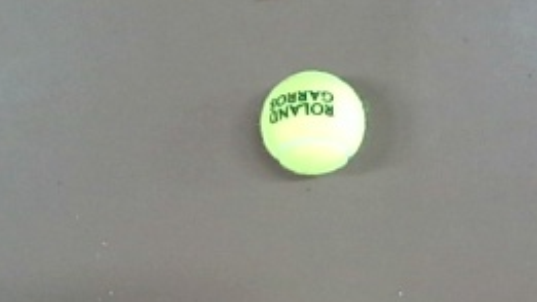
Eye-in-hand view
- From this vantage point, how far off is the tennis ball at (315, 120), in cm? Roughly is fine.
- 50 centimetres
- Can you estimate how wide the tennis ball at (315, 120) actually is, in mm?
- 66 millimetres
